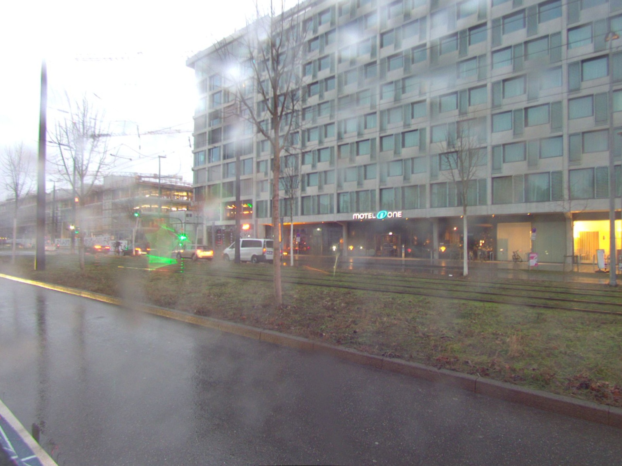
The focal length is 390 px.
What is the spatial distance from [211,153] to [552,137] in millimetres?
50813

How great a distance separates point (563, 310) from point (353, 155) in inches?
1531

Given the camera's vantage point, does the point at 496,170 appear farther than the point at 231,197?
No

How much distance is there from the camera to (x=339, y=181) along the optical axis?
151 feet

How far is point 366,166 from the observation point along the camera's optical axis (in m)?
43.8

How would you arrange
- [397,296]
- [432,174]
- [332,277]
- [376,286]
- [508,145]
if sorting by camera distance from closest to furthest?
[397,296] < [376,286] < [332,277] < [508,145] < [432,174]

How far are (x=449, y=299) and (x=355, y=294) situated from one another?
2.18m

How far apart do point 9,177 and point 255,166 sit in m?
36.6

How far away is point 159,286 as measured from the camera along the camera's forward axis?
39.6 feet

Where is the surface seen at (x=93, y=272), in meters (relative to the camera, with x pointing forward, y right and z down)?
(17.38, -9.86, 1.73)

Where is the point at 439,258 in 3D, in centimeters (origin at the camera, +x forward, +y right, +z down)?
(4007, 1315, 258)

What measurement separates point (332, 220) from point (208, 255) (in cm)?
1777

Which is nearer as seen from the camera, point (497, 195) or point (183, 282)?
point (183, 282)

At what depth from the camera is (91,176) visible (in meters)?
15.0

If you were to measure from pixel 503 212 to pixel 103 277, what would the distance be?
31.8 meters

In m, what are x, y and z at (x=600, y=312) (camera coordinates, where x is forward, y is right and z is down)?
(7.23, 5.33, 1.42)

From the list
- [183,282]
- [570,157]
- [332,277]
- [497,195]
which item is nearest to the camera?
[183,282]

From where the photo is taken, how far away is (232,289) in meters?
10.8

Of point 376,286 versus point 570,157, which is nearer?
point 376,286

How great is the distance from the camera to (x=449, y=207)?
37.5 meters

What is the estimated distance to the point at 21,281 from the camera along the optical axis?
44.9 feet

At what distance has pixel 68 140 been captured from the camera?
1393cm

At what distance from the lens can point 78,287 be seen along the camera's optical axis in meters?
11.2
